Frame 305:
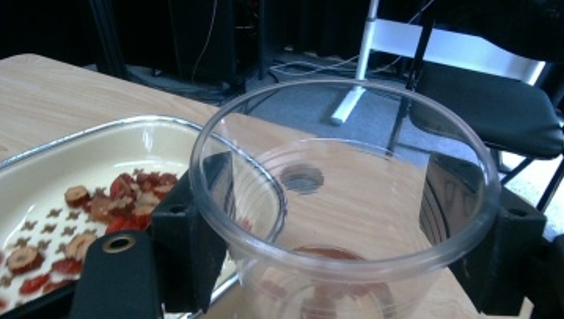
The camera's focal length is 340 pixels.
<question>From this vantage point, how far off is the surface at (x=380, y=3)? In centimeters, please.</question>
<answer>165.5 cm</answer>
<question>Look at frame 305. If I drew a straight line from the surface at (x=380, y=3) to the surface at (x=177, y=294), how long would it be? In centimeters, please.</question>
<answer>183.8 cm</answer>
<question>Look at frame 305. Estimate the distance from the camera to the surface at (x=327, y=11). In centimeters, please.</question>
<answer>195.5 cm</answer>
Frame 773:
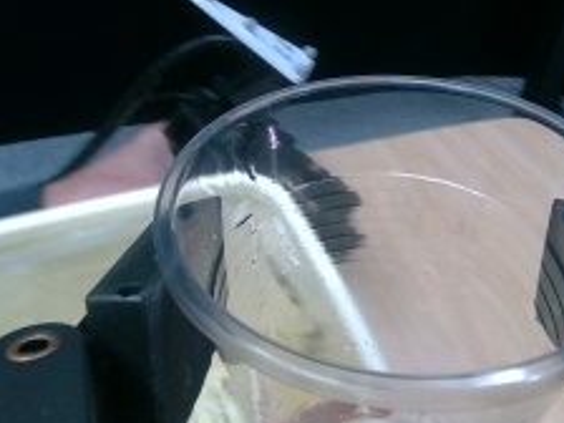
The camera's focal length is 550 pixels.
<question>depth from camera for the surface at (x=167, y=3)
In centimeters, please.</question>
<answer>109.9 cm</answer>
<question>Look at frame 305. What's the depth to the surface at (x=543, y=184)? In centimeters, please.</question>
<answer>119.4 cm</answer>
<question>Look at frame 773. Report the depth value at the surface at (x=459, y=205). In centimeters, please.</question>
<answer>13.1 cm</answer>
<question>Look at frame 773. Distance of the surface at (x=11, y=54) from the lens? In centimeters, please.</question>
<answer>108.2 cm</answer>
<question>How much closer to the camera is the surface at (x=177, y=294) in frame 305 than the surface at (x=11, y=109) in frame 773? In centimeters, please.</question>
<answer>107.8 cm</answer>
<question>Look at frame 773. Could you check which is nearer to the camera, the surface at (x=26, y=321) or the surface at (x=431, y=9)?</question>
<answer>the surface at (x=26, y=321)</answer>
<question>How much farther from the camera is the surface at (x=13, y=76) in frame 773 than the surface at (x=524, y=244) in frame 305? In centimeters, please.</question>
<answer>104.4 cm</answer>
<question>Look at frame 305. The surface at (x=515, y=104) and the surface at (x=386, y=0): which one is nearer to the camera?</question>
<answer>the surface at (x=515, y=104)</answer>
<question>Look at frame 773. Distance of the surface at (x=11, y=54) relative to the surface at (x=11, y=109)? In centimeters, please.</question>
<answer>12.1 cm</answer>
